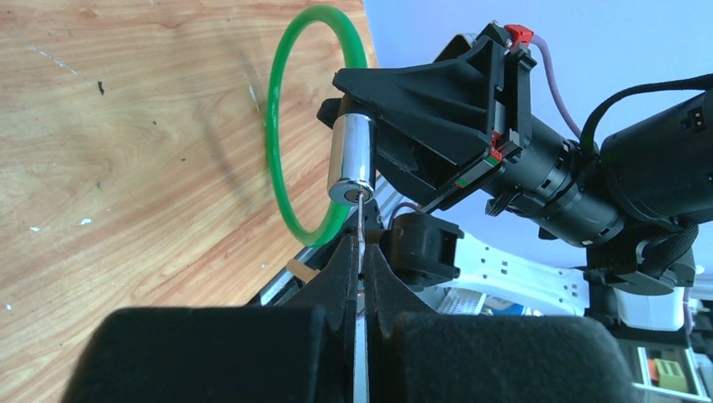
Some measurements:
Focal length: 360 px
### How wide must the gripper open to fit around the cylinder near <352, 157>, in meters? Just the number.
0.020

